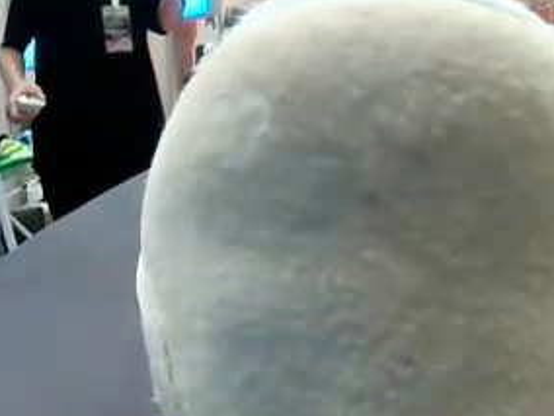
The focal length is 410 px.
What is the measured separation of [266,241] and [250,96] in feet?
0.060

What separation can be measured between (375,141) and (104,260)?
0.322m

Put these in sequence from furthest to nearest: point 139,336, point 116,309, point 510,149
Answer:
point 116,309
point 139,336
point 510,149

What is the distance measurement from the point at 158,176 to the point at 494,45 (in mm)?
50

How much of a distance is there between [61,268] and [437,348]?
350 mm

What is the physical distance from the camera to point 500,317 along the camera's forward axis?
0.043 metres

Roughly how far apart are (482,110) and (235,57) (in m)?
0.033

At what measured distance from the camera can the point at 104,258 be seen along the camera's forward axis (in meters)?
0.329

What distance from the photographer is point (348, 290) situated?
47 millimetres

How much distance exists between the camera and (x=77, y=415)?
0.495 feet

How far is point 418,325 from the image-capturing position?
4.5cm

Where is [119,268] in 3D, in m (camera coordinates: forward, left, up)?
(0.302, 0.125, -0.042)

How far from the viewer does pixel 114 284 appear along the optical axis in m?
0.276

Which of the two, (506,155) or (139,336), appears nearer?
(506,155)

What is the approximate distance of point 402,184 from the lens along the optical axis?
46 millimetres

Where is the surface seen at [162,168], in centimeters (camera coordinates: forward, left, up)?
(6.0, 1.7, 0.6)

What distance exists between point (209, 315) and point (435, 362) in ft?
0.098

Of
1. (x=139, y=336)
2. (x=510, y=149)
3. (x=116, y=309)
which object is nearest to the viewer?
(x=510, y=149)

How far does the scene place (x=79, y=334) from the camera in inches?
8.51

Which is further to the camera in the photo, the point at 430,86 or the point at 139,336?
the point at 139,336

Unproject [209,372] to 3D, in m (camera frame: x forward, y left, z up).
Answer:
(0.053, 0.010, -0.022)

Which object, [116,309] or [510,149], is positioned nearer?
[510,149]

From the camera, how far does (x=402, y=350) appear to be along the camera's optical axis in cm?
4.5
